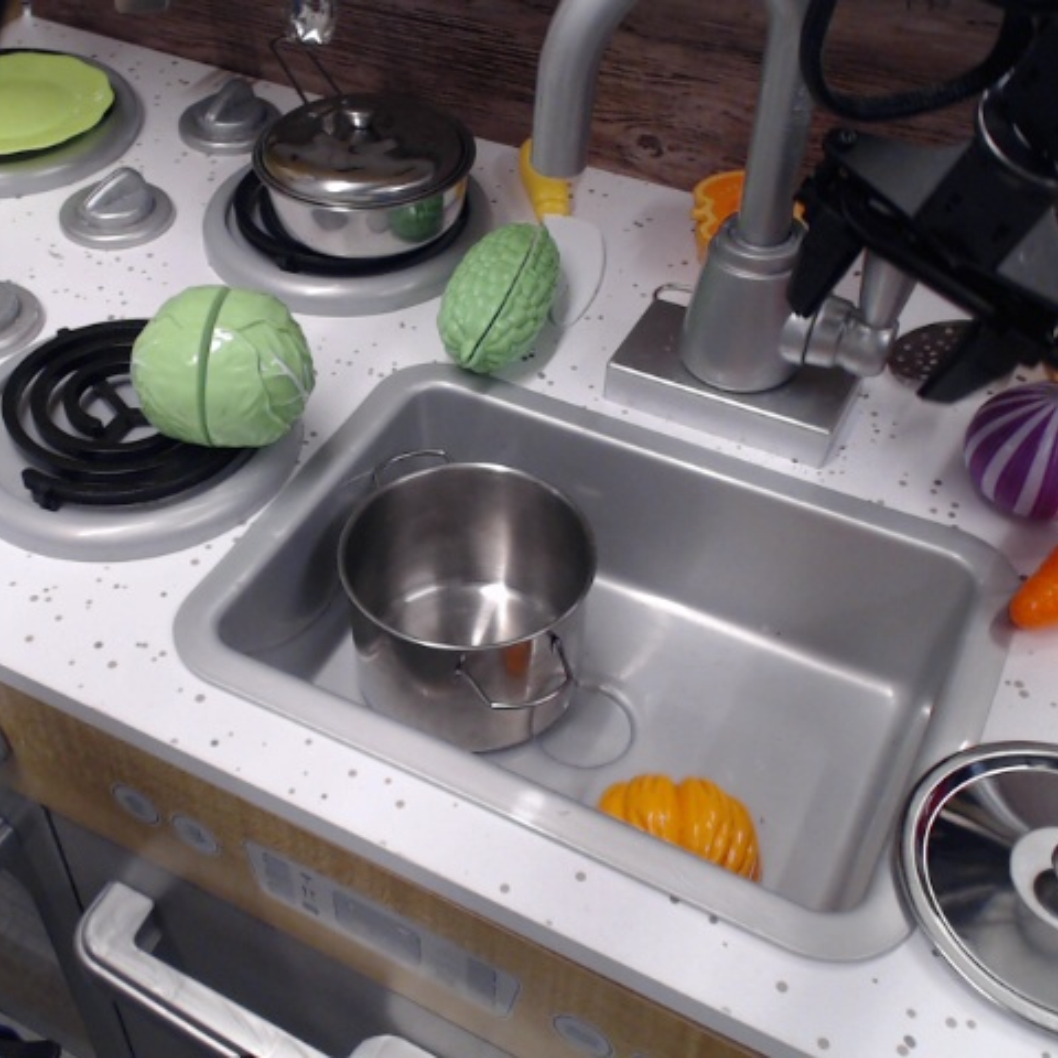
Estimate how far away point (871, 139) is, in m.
0.42
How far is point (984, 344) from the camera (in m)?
0.42
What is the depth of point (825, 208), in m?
0.42
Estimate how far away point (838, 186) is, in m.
0.42
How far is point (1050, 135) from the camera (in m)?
0.36
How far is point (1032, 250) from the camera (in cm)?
41.0
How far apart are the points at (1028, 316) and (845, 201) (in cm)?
6.7
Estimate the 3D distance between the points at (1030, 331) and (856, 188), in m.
0.07
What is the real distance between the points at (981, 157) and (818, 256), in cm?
6.9
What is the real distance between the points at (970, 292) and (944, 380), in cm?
3.5
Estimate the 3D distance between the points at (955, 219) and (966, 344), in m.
0.06
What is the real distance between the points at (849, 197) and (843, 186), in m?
0.004
